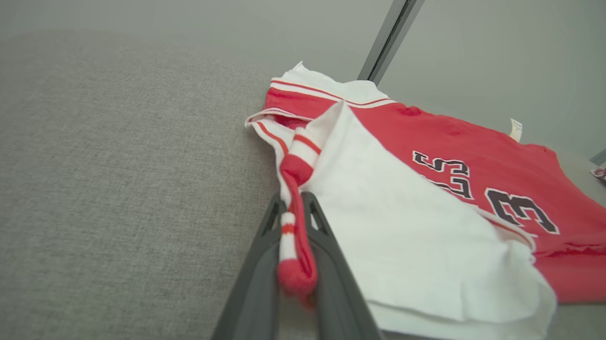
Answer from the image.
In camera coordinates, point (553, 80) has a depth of 67.4cm.
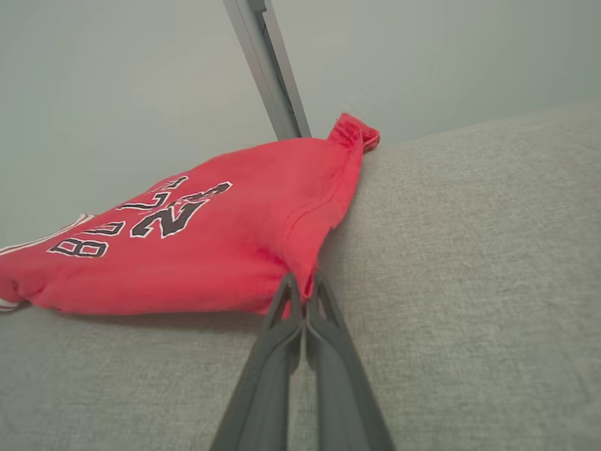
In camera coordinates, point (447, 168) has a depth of 21.9cm.
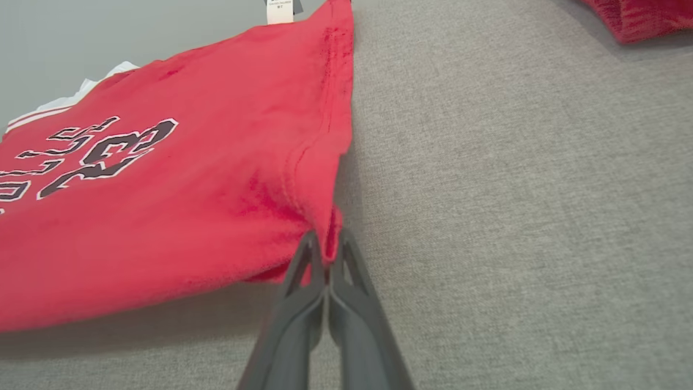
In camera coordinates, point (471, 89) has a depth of 21.3cm.
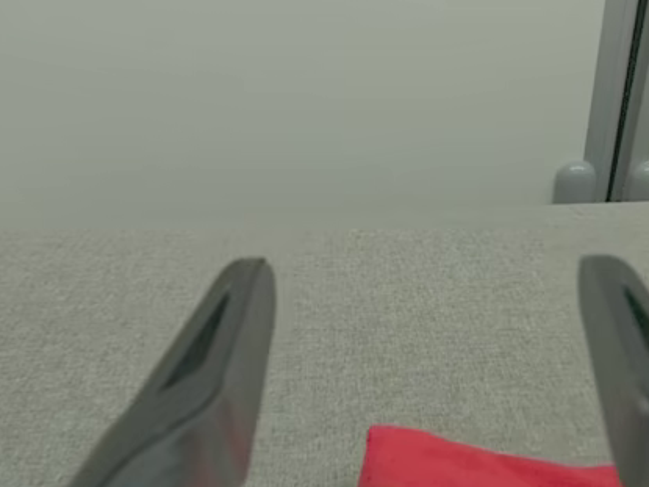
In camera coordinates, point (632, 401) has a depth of 7.8cm.
